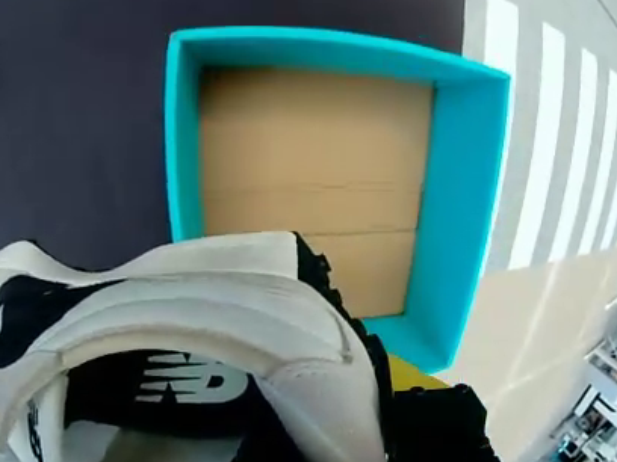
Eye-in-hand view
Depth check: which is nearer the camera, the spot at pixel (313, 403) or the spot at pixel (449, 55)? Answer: The spot at pixel (313, 403).
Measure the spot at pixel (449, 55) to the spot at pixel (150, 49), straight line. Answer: Roughly 0.313 m.
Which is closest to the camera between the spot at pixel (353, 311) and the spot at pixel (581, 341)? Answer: The spot at pixel (353, 311).
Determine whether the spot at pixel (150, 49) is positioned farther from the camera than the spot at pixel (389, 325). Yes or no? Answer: No.
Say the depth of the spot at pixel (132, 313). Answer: Roughly 0.078 m.
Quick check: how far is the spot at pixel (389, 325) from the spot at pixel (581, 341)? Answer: Roughly 3.601 m.
